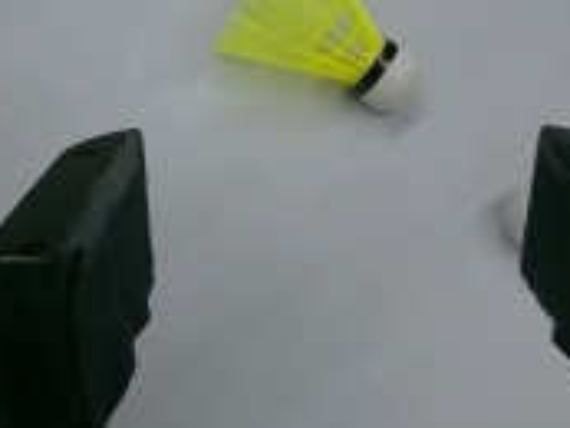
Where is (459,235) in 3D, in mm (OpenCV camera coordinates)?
(70, 9, 286)

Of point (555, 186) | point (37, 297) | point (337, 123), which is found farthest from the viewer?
point (337, 123)

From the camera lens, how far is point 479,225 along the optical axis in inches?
11.38

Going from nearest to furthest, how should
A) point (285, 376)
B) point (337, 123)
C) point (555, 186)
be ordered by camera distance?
1. point (555, 186)
2. point (285, 376)
3. point (337, 123)

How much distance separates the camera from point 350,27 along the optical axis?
0.926ft

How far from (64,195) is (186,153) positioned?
202 mm

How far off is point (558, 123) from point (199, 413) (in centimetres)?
20.0

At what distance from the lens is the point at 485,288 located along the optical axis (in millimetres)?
277

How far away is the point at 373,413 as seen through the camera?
0.25m

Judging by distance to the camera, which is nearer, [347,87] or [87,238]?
[87,238]

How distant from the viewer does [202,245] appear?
271 mm

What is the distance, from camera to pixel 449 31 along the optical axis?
33.4 cm

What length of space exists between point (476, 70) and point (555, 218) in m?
0.24

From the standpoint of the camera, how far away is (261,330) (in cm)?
25.9

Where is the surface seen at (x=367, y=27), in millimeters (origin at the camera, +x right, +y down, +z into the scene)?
(33, -75, 287)

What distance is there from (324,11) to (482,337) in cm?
13.8

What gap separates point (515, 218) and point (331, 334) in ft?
0.30

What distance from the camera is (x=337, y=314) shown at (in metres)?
0.27

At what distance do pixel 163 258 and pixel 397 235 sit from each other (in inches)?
3.59

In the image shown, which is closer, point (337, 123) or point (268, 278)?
point (268, 278)

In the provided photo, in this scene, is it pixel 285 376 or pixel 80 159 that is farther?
pixel 285 376

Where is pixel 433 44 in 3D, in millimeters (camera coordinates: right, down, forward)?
(68, -78, 329)

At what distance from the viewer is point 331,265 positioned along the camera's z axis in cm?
27.3
